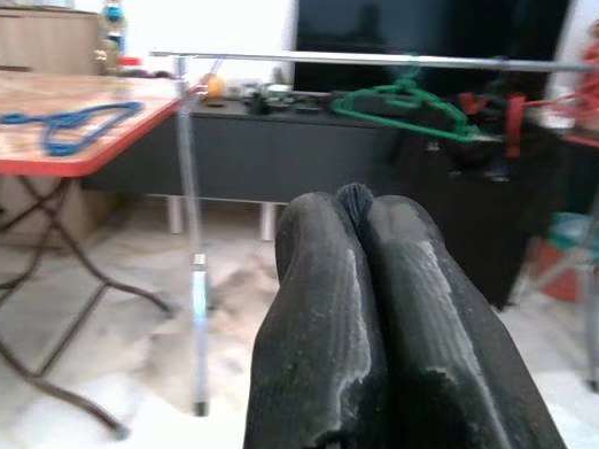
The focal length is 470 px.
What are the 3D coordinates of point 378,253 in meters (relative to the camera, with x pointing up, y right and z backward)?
(-0.005, 0.012, -0.074)

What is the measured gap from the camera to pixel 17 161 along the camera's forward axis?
639 mm

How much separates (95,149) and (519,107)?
902 mm

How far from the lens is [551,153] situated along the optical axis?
3.427ft

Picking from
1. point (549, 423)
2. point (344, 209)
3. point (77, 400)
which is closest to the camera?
point (549, 423)

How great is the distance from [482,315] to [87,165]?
683 millimetres

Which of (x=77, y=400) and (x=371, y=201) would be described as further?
(x=77, y=400)

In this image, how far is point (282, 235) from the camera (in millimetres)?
89

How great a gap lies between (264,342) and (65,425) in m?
1.160

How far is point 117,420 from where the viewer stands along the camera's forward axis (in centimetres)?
98.3

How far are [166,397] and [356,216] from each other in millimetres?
1156

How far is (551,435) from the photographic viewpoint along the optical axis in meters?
0.068

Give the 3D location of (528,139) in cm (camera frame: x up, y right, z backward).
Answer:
(19.3, 52.0, -106.7)

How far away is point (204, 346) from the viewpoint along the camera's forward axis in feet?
3.637

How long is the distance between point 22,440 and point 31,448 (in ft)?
0.111

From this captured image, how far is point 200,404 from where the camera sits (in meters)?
1.076

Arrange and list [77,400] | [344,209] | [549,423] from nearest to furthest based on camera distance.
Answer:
[549,423] < [344,209] < [77,400]

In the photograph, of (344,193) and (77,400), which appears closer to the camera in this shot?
(344,193)

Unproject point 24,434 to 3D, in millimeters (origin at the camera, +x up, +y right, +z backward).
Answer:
(-462, -605, -969)

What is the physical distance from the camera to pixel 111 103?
0.890 metres

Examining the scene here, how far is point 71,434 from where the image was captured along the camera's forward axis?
983mm

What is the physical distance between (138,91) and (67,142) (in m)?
0.418

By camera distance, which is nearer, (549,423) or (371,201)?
(549,423)
